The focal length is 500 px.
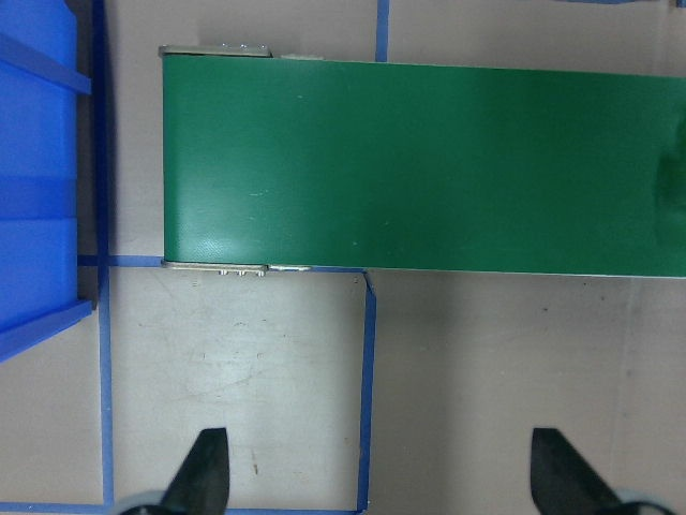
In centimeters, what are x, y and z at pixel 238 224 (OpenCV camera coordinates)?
(-8.2, -2.4, 37.2)

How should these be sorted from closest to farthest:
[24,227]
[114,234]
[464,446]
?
[24,227], [114,234], [464,446]

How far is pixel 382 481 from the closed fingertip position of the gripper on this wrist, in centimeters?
34.9

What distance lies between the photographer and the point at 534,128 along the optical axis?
0.36 m

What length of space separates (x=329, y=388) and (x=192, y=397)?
0.417 ft

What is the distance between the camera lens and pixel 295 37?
422 mm

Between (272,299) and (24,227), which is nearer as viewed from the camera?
(24,227)

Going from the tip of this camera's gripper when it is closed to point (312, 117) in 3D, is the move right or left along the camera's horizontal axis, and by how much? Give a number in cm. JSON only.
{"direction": "left", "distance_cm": 3.8}

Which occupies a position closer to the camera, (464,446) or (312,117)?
(312,117)

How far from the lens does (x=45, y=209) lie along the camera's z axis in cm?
37.2

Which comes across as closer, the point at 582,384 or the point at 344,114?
the point at 344,114

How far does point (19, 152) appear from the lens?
33.8 cm

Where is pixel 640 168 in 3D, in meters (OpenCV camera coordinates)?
(0.219, -0.065, 0.369)

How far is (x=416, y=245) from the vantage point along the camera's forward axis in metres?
0.37

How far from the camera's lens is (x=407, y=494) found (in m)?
0.47

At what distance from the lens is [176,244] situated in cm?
37.2

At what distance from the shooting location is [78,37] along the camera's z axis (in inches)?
16.43

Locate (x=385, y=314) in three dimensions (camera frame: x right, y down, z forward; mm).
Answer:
(34, 53, 453)

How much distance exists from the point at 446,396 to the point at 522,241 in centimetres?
17.2

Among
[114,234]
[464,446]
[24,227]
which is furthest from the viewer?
[464,446]

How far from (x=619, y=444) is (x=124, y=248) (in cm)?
49.6

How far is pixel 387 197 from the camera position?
0.37 m

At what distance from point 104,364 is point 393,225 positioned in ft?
0.97

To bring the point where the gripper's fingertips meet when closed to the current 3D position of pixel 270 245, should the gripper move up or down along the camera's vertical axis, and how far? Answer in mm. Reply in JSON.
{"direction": "up", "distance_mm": 67}

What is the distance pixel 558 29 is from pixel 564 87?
99mm

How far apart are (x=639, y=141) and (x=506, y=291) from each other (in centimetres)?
16.2

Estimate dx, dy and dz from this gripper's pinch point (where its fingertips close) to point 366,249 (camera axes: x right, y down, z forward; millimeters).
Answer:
(2, -64, 214)
